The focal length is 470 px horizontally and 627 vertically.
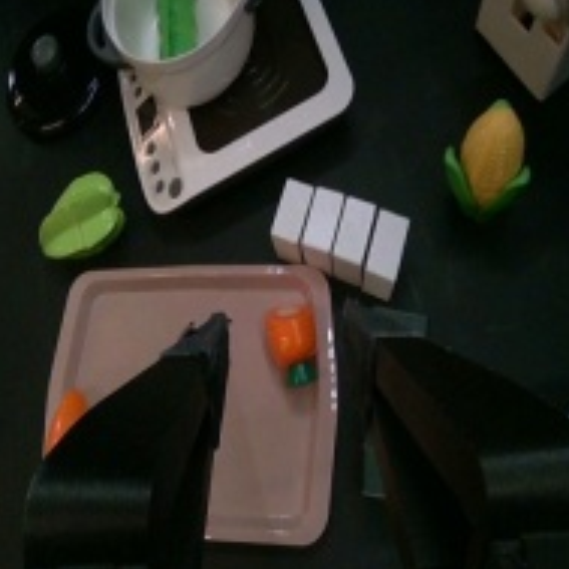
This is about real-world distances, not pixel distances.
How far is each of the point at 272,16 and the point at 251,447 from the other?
275 millimetres

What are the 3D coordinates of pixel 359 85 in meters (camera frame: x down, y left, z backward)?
(-0.131, -0.066, -0.417)

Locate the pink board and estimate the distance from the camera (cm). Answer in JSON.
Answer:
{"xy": [260, 456], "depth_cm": 34.1}

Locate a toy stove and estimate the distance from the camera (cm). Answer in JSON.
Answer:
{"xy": [254, 100], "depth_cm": 39.1}

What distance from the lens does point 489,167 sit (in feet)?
1.05

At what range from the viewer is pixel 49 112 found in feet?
1.42

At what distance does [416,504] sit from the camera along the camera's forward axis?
11.0 cm

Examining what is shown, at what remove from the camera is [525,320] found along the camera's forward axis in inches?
13.44

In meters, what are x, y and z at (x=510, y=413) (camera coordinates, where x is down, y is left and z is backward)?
(0.017, -0.039, -0.083)

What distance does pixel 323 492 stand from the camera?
321 millimetres

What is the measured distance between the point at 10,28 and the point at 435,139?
460 millimetres

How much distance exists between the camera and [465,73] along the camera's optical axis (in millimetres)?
405

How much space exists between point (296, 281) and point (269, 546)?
14.3 centimetres

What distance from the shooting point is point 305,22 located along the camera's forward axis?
40.6 cm

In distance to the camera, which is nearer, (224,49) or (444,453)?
(444,453)

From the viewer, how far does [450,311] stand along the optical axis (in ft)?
1.15

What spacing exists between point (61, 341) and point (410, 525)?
0.34 m

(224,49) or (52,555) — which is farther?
(224,49)

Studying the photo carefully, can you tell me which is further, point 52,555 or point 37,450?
point 37,450
